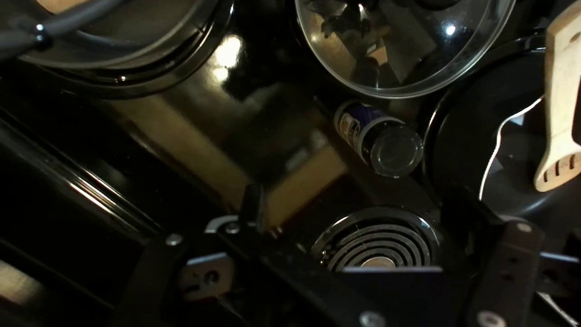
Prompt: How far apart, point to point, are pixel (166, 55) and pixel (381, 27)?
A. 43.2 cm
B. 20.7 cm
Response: B

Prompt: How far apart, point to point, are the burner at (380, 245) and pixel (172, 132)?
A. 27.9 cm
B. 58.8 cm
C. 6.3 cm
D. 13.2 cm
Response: A

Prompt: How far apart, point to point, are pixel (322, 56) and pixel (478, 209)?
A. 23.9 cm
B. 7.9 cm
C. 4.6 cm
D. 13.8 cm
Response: A

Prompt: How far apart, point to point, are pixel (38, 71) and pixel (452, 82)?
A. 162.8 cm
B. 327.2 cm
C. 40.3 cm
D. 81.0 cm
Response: C

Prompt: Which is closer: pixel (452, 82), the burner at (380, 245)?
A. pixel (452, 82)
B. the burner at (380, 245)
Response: A

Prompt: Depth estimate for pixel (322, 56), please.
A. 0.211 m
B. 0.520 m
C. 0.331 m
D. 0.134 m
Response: C

